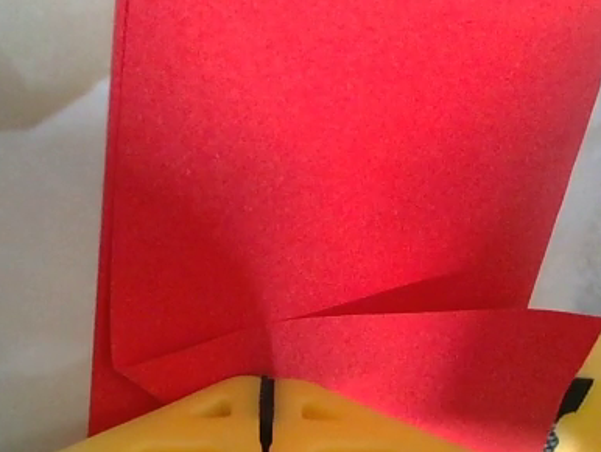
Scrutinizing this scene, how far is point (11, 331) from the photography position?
0.218ft

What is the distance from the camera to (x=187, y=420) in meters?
0.077

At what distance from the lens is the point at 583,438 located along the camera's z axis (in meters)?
0.135

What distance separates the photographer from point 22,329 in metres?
0.067

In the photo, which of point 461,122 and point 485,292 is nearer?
point 461,122

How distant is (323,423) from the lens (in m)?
0.077

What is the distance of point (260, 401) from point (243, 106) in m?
0.039

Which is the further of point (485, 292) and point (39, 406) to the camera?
point (485, 292)

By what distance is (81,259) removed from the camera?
68 millimetres

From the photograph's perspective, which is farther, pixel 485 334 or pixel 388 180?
pixel 485 334

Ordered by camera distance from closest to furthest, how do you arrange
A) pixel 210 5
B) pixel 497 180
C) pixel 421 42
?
pixel 210 5
pixel 421 42
pixel 497 180

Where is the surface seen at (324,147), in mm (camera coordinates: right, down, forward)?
(3, -11, 86)

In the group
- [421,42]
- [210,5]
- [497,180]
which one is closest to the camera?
[210,5]

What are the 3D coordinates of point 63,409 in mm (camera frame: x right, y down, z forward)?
(-29, 22, 74)

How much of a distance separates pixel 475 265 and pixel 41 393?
8.3cm

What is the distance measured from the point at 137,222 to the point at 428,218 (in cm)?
5.5

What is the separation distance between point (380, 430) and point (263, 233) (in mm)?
29

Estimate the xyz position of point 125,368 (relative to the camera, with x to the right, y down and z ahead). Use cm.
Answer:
(-2.2, 1.8, 7.8)

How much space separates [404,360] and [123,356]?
0.057m

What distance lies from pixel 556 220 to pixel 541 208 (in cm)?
1.0

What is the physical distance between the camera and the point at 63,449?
2.72 inches

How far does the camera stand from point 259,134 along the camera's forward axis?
0.077m

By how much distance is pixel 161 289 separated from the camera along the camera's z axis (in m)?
0.077
